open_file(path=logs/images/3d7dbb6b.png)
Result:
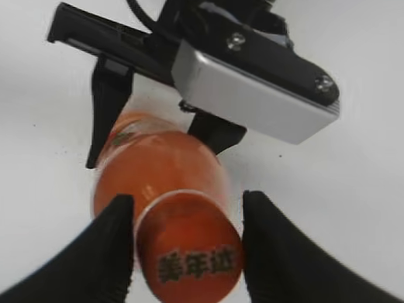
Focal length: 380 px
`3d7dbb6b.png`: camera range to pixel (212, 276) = 10.7 centimetres.
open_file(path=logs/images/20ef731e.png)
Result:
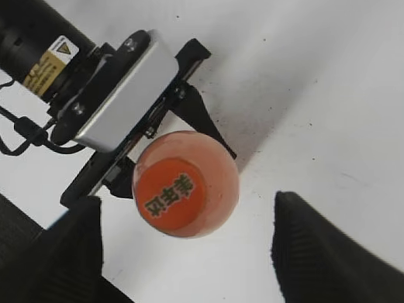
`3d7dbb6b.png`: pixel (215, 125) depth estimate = 24.3 centimetres.
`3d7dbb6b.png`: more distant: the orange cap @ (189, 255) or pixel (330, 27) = Pixel (330, 27).
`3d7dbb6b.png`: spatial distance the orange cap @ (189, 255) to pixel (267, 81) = 7.8 centimetres.
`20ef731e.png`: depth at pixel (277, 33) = 39.0 centimetres.
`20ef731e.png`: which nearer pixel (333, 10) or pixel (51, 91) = Pixel (51, 91).
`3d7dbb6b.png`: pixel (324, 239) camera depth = 39.7 centimetres.
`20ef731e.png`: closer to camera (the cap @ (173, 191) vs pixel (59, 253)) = Pixel (59, 253).
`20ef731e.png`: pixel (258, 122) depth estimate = 39.2 centimetres.
